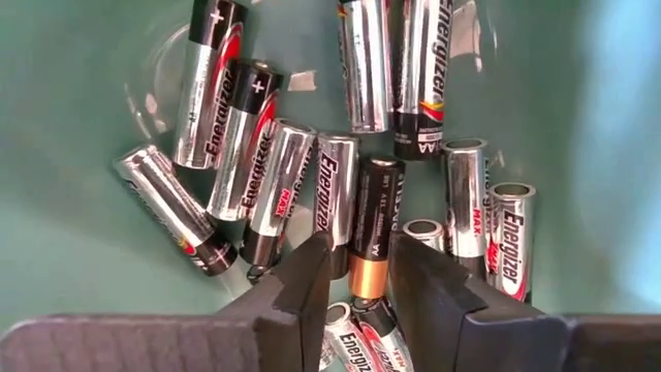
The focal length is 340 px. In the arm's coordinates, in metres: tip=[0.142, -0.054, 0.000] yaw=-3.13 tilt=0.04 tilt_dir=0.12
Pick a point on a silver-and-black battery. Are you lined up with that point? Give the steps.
Silver-and-black battery: at (249, 132)
Where the gripper would land: (363, 247)
Gap right in the picture: about -0.035 m
Gap up in the picture: about 0.037 m
Picture right, in the arm's axes = (cos(yaw), sin(yaw)) = (cos(-3.13), sin(-3.13)) = (-1.000, -0.012)
Picture up, in the arm's axes = (-sin(yaw), cos(yaw)) = (0.012, -1.000)
Move = gap right * picture right + gap up * picture up = -0.035 * (-1.000, -0.012) + 0.037 * (0.012, -1.000) = (0.035, -0.037) m
Goal = tip + move = (0.142, -0.054) + (0.035, -0.037) = (0.177, -0.091) m
Distance to move = sqrt(0.035^2 + (-0.037)^2) = 0.051 m
Lined up (within 0.02 m)? 0.051 >= 0.02, so no
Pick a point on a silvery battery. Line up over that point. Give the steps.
Silvery battery: at (373, 65)
Where the gripper would land: (363, 247)
Gap right in the picture: about 0.001 m
Gap up in the picture: about 0.056 m
Picture right, in the arm's axes = (cos(yaw), sin(yaw)) = (cos(-3.13), sin(-3.13)) = (-1.000, -0.012)
Picture up, in the arm's axes = (-sin(yaw), cos(yaw)) = (0.012, -1.000)
Move = gap right * picture right + gap up * picture up = 0.001 * (-1.000, -0.012) + 0.056 * (0.012, -1.000) = (0.000, -0.056) m
Goal = tip + move = (0.142, -0.054) + (0.000, -0.056) = (0.142, -0.110) m
Distance to move = sqrt(0.000^2 + (-0.056)^2) = 0.056 m
Lined up to begin with (within 0.02 m)? 0.056 >= 0.02, so no
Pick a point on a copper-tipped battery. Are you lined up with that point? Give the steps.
Copper-tipped battery: at (382, 168)
Where the gripper would land: (363, 247)
Gap right in the picture: about 0.004 m
Gap up in the picture: about 0.027 m
Picture right, in the arm's axes = (cos(yaw), sin(yaw)) = (cos(-3.13), sin(-3.13)) = (-1.000, -0.012)
Picture up, in the arm's axes = (-sin(yaw), cos(yaw)) = (0.012, -1.000)
Move = gap right * picture right + gap up * picture up = 0.004 * (-1.000, -0.012) + 0.027 * (0.012, -1.000) = (-0.004, -0.027) m
Goal = tip + move = (0.142, -0.054) + (-0.004, -0.027) = (0.138, -0.081) m
Distance to move = sqrt((-0.004)^2 + (-0.027)^2) = 0.027 m
Lined up (within 0.02 m)? 0.027 >= 0.02, so no
